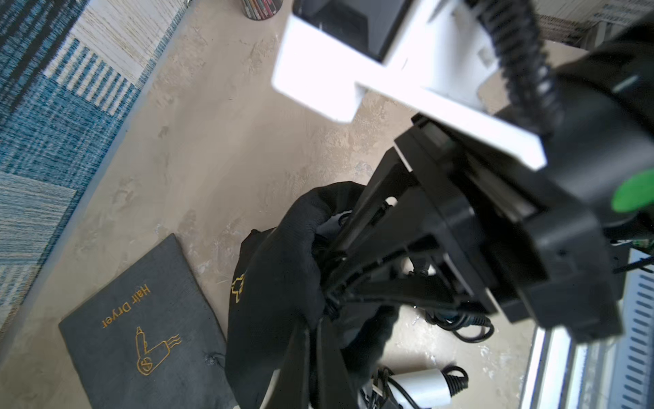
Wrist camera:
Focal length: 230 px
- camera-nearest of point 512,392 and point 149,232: Point 512,392.
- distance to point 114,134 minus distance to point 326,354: 37.4 cm.
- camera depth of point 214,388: 31.8 cm.
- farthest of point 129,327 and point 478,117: Point 129,327.
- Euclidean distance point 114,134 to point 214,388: 46.1 cm.
